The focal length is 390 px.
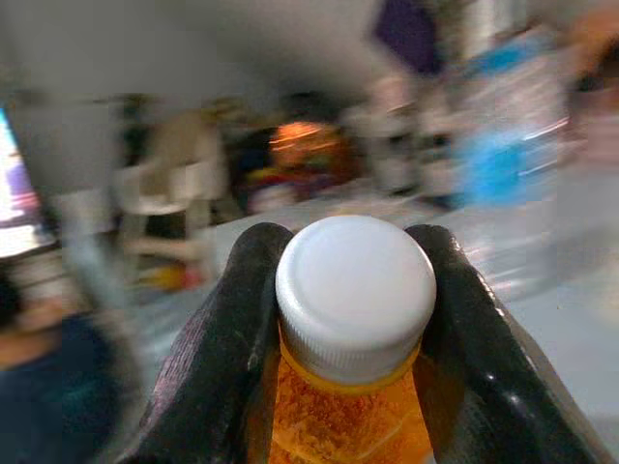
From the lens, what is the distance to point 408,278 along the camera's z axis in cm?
6.8

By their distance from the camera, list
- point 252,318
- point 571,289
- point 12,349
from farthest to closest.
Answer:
1. point 12,349
2. point 571,289
3. point 252,318

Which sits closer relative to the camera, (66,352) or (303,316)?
(303,316)

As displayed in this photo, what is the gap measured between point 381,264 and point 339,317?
1.4 cm

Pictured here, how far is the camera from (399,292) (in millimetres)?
66

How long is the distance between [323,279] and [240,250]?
0.020 metres

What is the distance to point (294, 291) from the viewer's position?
0.065m

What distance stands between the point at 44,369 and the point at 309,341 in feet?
3.594

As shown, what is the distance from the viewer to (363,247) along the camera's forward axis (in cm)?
7.3

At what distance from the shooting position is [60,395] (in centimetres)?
92.5

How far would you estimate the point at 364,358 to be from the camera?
0.063 meters

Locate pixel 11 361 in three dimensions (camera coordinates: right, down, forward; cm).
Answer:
(-66.9, 30.3, 87.2)

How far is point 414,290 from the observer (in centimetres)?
6.7

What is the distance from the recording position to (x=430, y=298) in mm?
66

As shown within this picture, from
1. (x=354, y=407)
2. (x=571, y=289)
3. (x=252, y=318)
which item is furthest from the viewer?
(x=571, y=289)

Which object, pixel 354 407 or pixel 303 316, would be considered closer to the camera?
pixel 303 316

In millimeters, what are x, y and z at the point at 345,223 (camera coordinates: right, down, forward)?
(7, 0, 80)

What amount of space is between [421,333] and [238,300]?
0.032m

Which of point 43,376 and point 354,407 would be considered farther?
point 43,376

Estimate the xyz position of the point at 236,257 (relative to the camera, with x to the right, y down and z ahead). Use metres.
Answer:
(-0.014, 0.006, 0.077)

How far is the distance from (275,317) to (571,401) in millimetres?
48

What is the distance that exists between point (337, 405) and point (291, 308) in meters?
0.032

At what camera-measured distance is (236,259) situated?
0.075 metres
